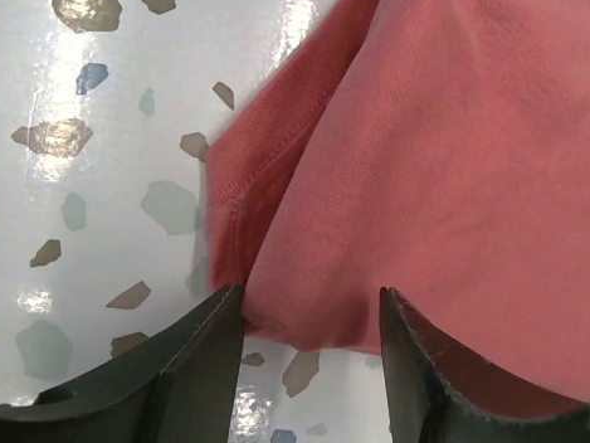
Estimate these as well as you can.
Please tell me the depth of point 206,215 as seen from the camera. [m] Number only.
0.170

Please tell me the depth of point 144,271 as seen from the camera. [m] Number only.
0.165

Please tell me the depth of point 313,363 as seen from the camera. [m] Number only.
0.187

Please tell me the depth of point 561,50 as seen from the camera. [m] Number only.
0.167

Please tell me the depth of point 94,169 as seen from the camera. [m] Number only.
0.159

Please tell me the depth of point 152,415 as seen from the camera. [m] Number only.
0.074

